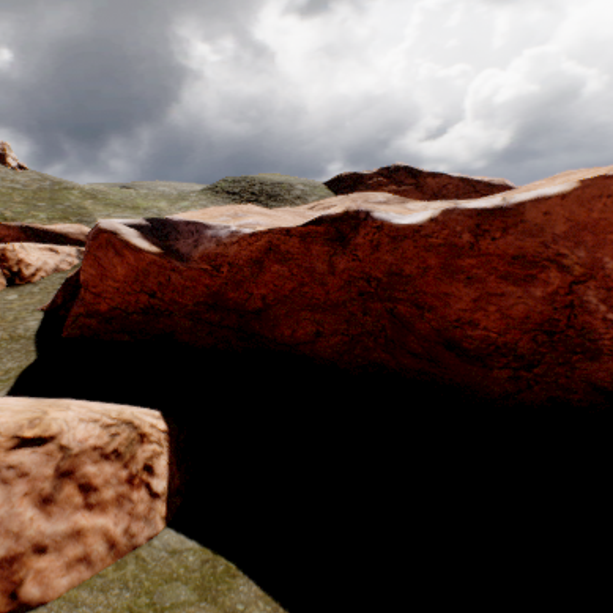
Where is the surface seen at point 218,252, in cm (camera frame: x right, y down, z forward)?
(-337, -207, 1857)

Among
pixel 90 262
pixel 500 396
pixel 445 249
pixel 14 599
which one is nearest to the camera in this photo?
pixel 14 599

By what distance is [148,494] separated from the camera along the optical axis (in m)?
12.7

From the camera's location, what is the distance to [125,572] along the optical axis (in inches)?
439

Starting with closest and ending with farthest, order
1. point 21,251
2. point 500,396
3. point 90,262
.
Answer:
point 500,396, point 90,262, point 21,251

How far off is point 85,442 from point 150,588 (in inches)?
148

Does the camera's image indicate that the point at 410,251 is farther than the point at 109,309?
No

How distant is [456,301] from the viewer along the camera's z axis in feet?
54.6

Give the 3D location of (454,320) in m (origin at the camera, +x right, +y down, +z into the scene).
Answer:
(4.58, 0.35, 17.00)

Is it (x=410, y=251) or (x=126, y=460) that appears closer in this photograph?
(x=126, y=460)

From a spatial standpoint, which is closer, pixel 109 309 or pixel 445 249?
pixel 445 249

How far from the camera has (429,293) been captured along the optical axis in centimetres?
1690

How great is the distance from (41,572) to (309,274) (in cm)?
1182

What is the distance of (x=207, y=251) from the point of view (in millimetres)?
18790

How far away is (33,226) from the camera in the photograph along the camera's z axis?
34.9 m

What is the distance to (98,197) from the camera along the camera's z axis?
2236 inches

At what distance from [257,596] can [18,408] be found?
7.50m

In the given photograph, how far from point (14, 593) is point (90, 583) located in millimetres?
1483

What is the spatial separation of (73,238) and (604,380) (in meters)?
33.5

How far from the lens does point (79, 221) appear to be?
44194 millimetres

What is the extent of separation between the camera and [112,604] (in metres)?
10.4

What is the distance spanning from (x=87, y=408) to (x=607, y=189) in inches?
616

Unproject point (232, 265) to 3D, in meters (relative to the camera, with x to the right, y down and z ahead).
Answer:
(-2.83, -1.59, 18.56)
